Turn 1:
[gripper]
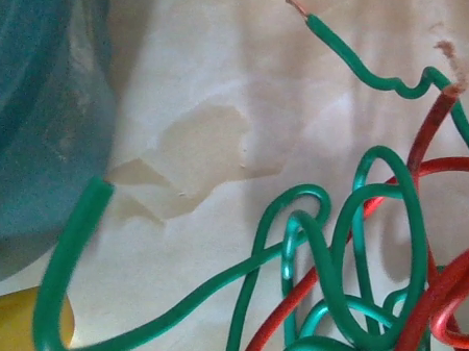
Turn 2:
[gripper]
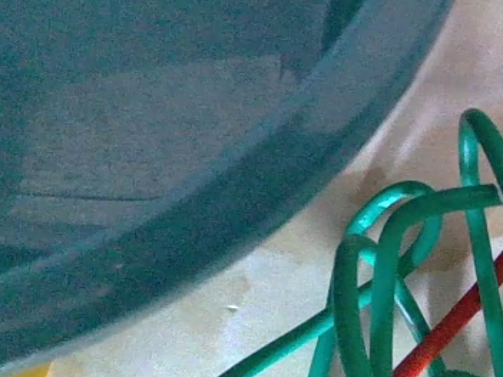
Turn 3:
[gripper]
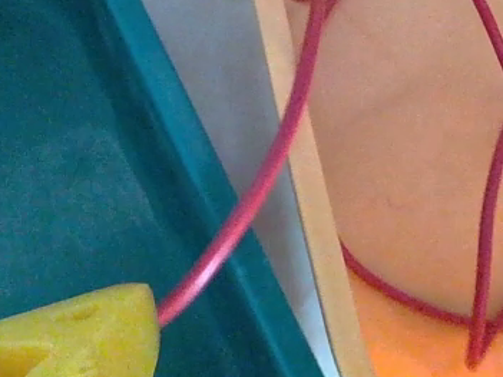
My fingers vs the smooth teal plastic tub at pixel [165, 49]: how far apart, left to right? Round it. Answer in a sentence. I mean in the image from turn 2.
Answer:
The side-to-side move that centers the gripper on the smooth teal plastic tub at pixel [165, 49] is 3 centimeters left.
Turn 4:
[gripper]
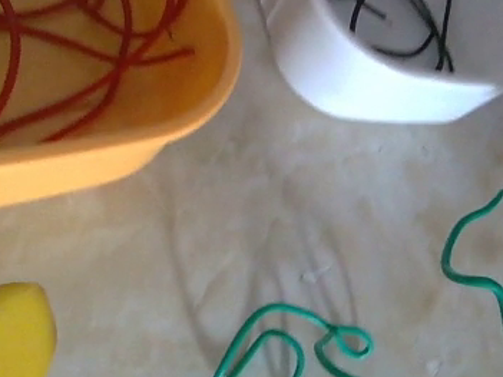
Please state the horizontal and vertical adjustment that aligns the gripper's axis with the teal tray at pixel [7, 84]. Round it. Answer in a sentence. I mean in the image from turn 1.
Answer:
For a straight-on approach to the teal tray at pixel [7, 84], shift the end effector 3 centimeters left and 6 centimeters up.
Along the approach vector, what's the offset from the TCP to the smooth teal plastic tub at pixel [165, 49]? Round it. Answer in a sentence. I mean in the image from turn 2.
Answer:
Moving straight along its axis, the tool tip reaches the level of the smooth teal plastic tub at pixel [165, 49] after 3 centimeters.
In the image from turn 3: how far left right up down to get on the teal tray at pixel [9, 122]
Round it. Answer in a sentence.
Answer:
The alignment correction needed for the teal tray at pixel [9, 122] in the end effector's frame is 9 centimeters left and 0 centimeters up.
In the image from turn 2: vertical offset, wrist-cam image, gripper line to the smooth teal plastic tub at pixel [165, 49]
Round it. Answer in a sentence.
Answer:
The up/down offset of the smooth teal plastic tub at pixel [165, 49] from the tool axis, in the gripper frame, is 3 centimeters up.
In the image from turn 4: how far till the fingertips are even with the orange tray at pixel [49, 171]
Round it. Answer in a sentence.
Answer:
In the gripper's forward direction, the gap from the tips to the orange tray at pixel [49, 171] measures 7 centimeters.
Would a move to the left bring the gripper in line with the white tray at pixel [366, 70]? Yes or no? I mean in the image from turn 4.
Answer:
No.
